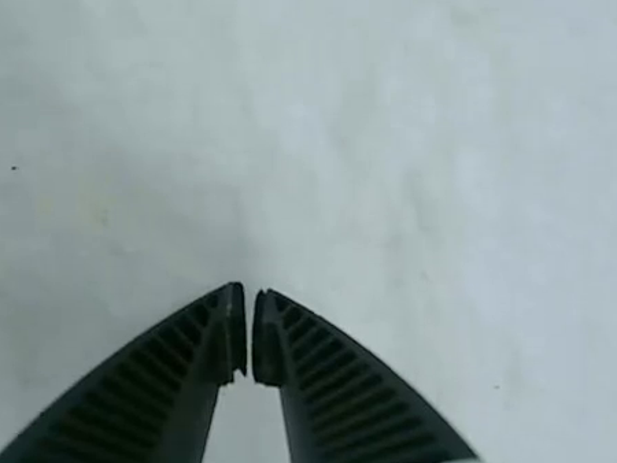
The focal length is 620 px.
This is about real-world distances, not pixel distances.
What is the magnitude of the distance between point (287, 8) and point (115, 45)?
0.107ft

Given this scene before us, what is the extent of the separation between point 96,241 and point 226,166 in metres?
0.031

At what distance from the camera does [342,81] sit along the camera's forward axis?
116mm

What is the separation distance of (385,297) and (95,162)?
0.065m

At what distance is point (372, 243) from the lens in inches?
4.95

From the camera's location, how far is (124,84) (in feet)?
0.378

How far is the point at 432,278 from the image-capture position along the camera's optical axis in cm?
12.8

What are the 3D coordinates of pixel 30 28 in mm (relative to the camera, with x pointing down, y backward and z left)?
(-38, -112, 52)

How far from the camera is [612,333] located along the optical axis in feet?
0.434

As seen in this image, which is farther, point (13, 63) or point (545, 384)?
point (545, 384)

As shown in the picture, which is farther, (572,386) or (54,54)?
(572,386)

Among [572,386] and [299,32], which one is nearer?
[299,32]

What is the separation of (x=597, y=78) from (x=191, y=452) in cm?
9.8

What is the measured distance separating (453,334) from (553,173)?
0.038m

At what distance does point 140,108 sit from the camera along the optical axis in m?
0.117

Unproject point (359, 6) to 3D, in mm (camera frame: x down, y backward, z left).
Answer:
(-41, -112, -9)

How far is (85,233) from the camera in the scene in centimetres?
12.4

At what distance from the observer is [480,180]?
12.2cm

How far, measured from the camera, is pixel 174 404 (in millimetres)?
95

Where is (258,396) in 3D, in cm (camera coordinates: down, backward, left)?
(3.6, -13.5, 1.1)

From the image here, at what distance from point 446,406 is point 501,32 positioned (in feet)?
0.254
